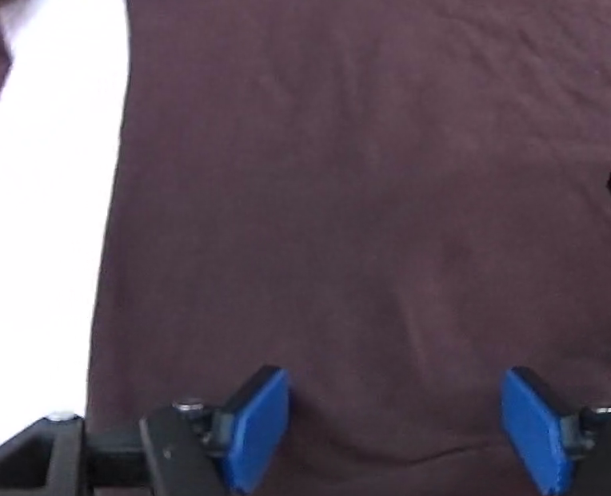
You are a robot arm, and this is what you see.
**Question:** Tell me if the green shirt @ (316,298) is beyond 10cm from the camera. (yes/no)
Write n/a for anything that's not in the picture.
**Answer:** n/a

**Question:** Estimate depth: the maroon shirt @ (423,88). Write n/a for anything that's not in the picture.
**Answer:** 22.4cm

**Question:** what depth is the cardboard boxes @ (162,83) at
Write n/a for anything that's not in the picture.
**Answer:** n/a

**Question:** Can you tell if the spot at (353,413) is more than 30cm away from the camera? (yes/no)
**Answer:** no

